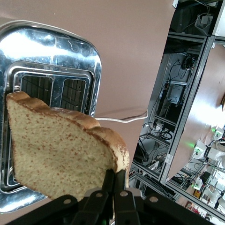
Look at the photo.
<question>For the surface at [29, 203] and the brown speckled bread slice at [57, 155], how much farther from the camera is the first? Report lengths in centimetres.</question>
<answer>8.3 centimeters</answer>
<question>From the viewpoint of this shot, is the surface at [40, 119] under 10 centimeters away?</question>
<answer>nope</answer>
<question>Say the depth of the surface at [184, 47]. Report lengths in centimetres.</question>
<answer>150.4 centimeters</answer>
